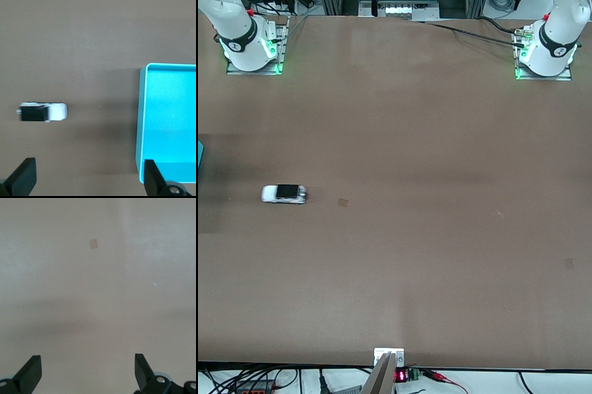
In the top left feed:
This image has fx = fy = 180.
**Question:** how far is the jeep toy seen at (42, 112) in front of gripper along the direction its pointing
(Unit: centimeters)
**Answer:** 30

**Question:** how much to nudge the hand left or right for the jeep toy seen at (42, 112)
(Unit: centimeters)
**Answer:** left 14

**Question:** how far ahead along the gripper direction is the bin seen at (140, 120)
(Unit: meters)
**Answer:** 0.33

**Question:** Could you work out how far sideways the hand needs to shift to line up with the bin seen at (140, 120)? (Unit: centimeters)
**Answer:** right 11

